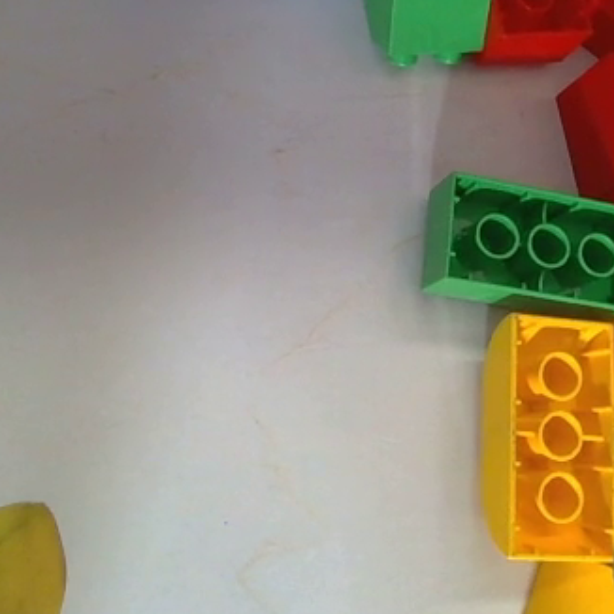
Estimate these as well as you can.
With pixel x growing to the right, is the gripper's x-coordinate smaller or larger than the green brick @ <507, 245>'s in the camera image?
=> smaller
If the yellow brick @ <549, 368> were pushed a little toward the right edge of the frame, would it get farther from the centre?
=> yes
